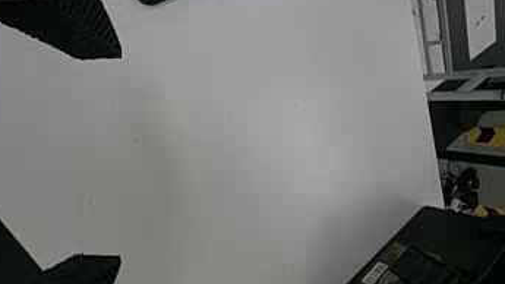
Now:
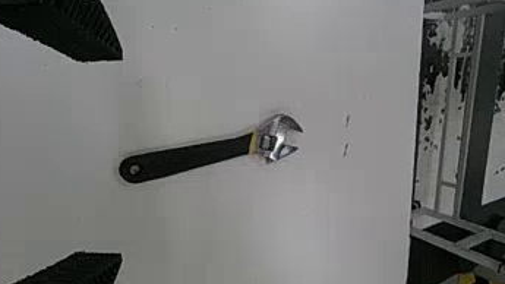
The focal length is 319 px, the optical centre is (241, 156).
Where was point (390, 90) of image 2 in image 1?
out of view
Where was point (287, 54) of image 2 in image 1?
out of view
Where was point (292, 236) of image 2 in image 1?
[312, 50]
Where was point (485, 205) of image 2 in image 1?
[474, 59]
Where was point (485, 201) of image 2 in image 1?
[472, 55]
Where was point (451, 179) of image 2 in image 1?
[436, 38]
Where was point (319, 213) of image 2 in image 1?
[330, 24]
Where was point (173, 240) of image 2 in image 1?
[207, 65]
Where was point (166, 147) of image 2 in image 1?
out of view
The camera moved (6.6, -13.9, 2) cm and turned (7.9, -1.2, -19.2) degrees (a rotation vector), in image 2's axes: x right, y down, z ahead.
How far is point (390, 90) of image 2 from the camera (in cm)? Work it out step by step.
Same point in image 1: out of view, so can't triangulate
Depth by eye ≈ 42.2 cm
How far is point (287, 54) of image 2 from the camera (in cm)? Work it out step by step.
Same point in image 1: out of view, so can't triangulate
Depth by eye ≈ 34.1 cm
